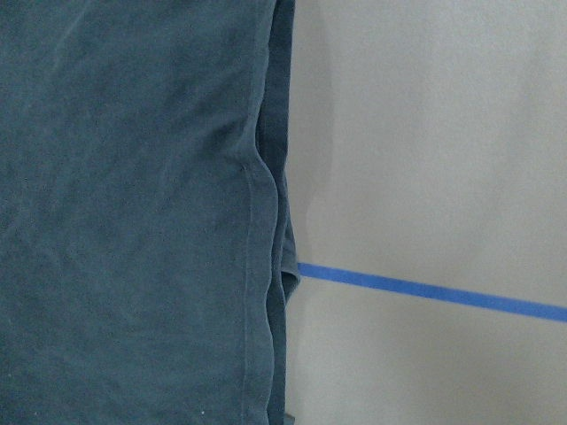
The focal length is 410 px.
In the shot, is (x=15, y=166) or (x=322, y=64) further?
(x=15, y=166)

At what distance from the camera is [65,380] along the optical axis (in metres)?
0.338

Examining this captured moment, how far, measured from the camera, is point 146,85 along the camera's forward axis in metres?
0.293

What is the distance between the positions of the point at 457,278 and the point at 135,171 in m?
0.238

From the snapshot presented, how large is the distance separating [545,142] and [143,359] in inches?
12.61

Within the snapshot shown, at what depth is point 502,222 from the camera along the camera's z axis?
261 mm

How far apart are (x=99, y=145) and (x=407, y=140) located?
22.1 centimetres

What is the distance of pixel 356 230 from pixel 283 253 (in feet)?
0.173

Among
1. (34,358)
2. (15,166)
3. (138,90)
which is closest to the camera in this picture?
(138,90)

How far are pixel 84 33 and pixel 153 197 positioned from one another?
0.130m

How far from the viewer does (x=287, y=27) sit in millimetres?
268

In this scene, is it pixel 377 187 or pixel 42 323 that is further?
pixel 42 323

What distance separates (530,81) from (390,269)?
0.475 ft

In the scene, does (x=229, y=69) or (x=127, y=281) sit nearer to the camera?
(x=229, y=69)

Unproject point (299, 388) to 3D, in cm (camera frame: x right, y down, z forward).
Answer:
(1.1, 13.1, 30.3)

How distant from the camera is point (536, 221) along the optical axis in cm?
25.7

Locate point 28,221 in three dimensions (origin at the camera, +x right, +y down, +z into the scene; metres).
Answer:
(-0.203, 0.008, 0.324)

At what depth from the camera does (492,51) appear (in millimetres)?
250

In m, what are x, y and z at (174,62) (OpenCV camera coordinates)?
(-0.077, -0.104, 0.287)

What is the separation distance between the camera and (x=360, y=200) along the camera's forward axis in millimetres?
277

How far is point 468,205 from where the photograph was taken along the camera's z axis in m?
0.264

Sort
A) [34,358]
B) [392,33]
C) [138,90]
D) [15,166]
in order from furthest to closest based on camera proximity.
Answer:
[34,358], [15,166], [138,90], [392,33]

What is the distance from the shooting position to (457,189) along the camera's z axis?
0.865ft
